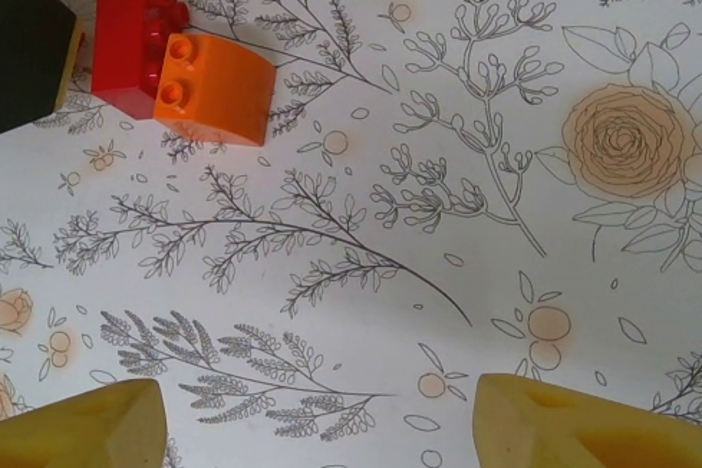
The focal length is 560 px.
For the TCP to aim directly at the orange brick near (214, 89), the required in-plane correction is 0.034 m to the left and 0.022 m up.
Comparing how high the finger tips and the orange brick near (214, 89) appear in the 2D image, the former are lower.
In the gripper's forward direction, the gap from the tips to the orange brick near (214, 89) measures 0.117 m.
